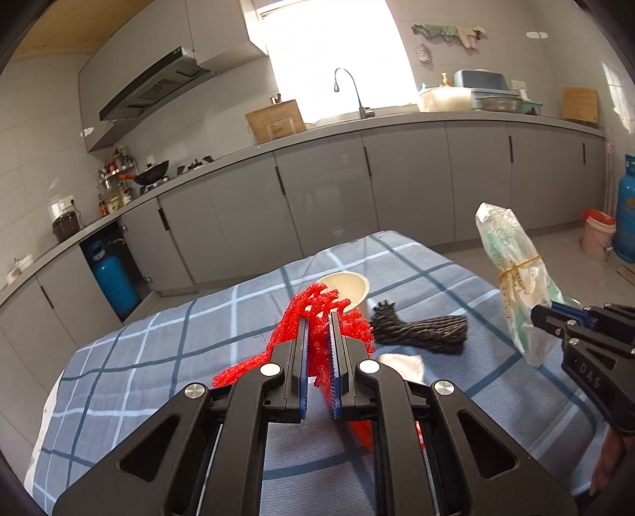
<question>What distance is the point at (432, 221) from the camera at?</question>
<answer>Around 116.8 centimeters.</answer>
<question>What distance is the point at (488, 84) from the camera at?</question>
<answer>Around 97.2 centimeters.</answer>
<question>What distance is the point at (460, 91) from the camera at?</question>
<answer>Around 83.2 centimeters.</answer>
